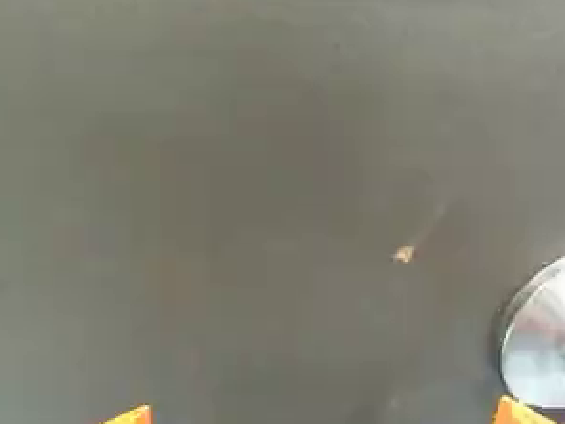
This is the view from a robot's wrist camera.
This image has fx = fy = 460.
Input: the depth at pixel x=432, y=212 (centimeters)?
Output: 17.7
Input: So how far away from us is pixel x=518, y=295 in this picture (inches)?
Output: 7.2
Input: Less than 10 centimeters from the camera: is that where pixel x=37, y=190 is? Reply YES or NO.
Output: NO
